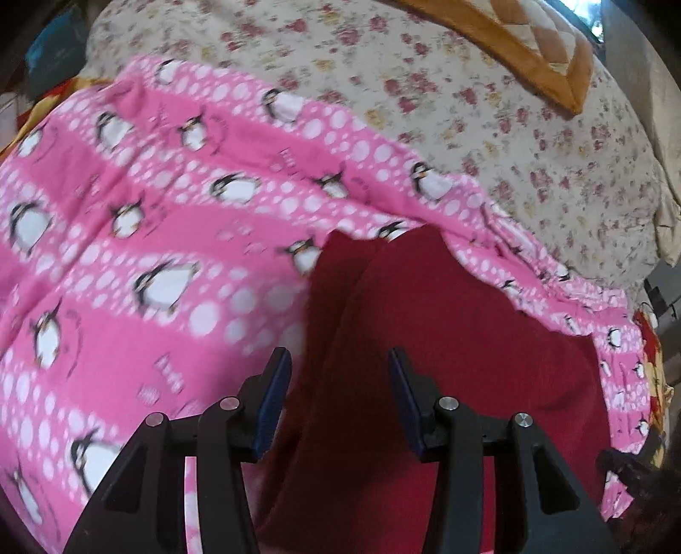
The spot at pixel 355,163 appears at a camera distance of 26.9 centimeters.
The distance from the camera to the cream floral bedspread at 468,85 exceeds that to the pink penguin-print blanket at 149,255 by 7.7 centimeters.
The cream floral bedspread at 468,85 lies at a distance from the pink penguin-print blanket at 149,255 of about 42.3 centimeters.
The image puts the spot at pixel 484,198 at a depth of 27.5 centimeters.
Taking depth into account, the spot at pixel 194,160 and the spot at pixel 484,198 are 34.6 centimeters apart.
The spot at pixel 194,160 appears at a camera distance of 24.0 centimeters.
The spot at pixel 339,112 is at a depth of 24.4 centimeters.
The 3D distance between the spot at pixel 339,112 and the spot at pixel 210,214 comes to 17.5 centimeters.
